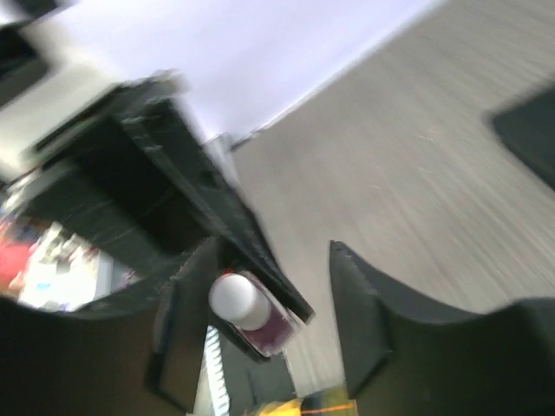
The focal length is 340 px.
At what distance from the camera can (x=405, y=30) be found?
619 millimetres

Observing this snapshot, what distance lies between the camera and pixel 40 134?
0.439 ft

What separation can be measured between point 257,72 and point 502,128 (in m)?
0.439

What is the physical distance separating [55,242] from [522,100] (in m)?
0.954

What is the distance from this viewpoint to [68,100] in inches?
5.39

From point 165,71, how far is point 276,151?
0.251 metres

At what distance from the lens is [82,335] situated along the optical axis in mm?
50

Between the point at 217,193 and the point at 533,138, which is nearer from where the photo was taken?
the point at 217,193

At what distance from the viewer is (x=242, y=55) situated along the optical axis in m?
0.636

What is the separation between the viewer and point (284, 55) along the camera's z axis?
0.654 metres

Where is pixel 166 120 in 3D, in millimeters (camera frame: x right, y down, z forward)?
(-46, -36, 139)

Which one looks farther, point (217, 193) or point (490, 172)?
point (490, 172)

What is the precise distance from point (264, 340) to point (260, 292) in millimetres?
28

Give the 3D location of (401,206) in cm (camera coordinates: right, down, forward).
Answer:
(16.8, -0.1, 46.2)

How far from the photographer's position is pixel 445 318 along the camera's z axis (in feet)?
0.205

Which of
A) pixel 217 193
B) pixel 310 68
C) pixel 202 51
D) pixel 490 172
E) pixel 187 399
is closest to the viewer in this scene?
pixel 187 399

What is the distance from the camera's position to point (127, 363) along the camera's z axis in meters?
0.064

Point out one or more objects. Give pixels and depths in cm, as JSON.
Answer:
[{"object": "white cap", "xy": [232, 298], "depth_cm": 11.6}]
